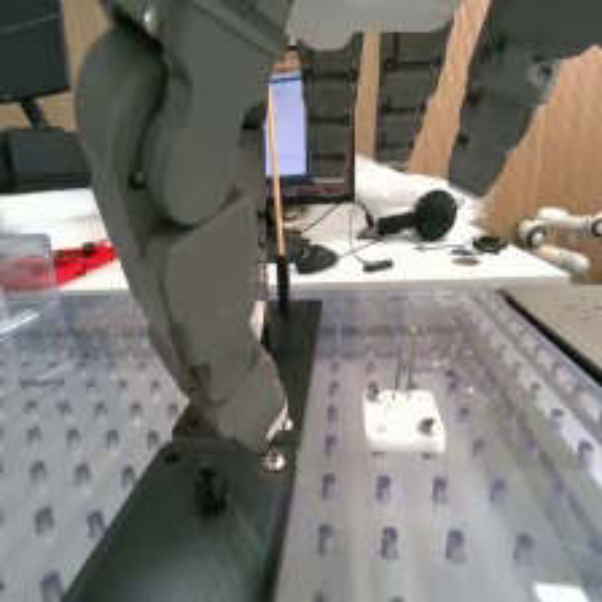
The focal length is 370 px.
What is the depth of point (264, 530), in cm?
13.6
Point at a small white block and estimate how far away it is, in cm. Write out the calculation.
Location: (401, 420)
Endpoints: (364, 421), (442, 421)
Size in the image = 442 - 364 = 78 px
Actual size ~ 3.9 cm
Distance from the camera = focal length * actual size / size in the image = 370 * 3.9 / 78 = 18.5 cm
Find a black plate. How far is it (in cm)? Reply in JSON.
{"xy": [202, 525], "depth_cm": 14.0}
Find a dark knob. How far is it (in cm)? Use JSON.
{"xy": [210, 490], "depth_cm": 14.5}
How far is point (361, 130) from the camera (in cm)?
250.5
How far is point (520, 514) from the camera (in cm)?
14.5
